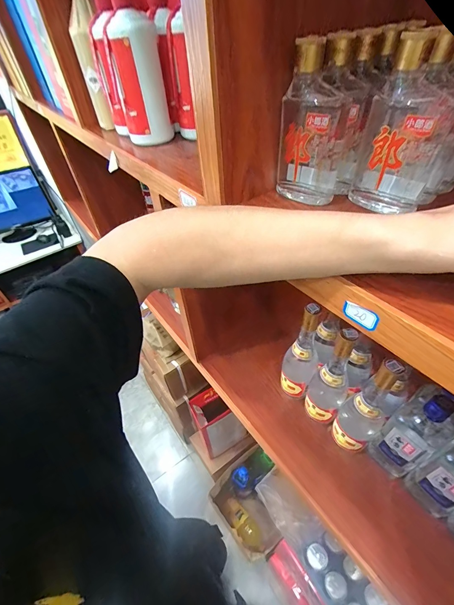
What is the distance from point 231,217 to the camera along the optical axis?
229 mm

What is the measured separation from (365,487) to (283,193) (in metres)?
0.56

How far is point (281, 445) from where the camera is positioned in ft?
2.04

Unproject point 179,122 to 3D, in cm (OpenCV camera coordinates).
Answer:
(-8.3, -31.2, 50.8)

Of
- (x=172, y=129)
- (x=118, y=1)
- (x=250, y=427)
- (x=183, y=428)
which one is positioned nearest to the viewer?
(x=118, y=1)

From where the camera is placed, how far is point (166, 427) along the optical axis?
171.9 centimetres

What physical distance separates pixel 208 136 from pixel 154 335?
982mm

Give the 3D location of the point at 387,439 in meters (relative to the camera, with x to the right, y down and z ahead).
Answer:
(0.279, 0.239, 0.489)

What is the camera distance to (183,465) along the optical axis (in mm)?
1509

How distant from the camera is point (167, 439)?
5.413ft

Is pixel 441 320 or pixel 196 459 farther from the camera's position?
pixel 196 459

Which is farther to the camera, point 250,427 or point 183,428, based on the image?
point 183,428

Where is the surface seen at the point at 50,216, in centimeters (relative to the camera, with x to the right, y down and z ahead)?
(-111.6, -54.1, 182.0)

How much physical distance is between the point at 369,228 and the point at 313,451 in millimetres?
565

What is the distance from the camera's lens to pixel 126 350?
273 mm

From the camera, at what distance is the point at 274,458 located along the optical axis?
2.022 ft

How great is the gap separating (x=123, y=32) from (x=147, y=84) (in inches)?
2.40

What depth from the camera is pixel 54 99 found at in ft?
2.60

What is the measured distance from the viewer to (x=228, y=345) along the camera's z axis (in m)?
0.78

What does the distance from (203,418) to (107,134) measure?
39.75 inches

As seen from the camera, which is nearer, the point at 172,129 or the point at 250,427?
the point at 172,129

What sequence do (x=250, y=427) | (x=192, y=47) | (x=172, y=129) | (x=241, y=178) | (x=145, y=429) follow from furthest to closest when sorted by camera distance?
(x=145, y=429), (x=250, y=427), (x=172, y=129), (x=241, y=178), (x=192, y=47)

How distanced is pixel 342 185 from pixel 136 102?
346 millimetres
